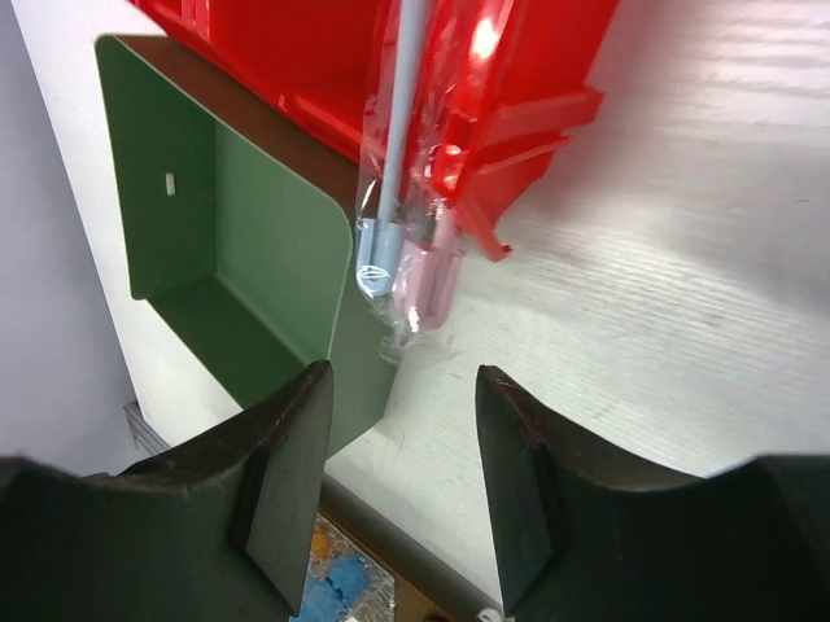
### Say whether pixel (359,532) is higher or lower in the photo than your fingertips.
lower

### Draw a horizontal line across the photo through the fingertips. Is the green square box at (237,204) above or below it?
above

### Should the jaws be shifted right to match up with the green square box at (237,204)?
nope

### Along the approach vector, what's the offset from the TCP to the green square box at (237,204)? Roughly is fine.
20 cm

